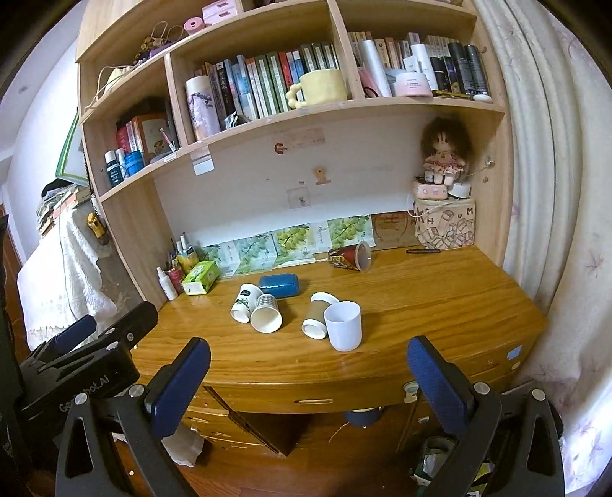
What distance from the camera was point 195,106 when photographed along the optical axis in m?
0.39

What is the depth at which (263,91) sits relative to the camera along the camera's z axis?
1.533 feet

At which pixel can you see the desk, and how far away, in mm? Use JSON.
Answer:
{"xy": [459, 306], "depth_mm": 460}

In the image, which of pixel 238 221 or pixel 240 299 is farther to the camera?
pixel 238 221

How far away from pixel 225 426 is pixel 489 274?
2.967 feet

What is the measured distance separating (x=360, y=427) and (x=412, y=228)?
34.85 inches

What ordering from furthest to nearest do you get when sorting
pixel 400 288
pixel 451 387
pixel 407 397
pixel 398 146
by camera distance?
pixel 398 146 → pixel 400 288 → pixel 407 397 → pixel 451 387

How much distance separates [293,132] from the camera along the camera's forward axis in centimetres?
65.5

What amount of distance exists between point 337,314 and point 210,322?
377 mm

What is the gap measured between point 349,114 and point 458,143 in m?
0.35

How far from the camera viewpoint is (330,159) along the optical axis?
694 millimetres

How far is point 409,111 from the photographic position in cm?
58.3

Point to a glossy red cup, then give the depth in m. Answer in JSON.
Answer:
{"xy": [350, 257], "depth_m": 0.644}

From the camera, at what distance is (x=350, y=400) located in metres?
0.44

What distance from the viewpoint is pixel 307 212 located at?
2.605 ft

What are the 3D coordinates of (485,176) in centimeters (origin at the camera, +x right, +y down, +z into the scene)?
(51.2, -27.2, 50.1)

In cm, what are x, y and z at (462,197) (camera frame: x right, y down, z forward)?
(48.0, -22.7, 60.1)

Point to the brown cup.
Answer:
(318,314)

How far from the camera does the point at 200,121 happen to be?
41.2cm

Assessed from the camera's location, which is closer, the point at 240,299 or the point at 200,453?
the point at 240,299

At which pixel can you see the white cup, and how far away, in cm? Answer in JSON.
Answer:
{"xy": [342, 326], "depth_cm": 40.1}
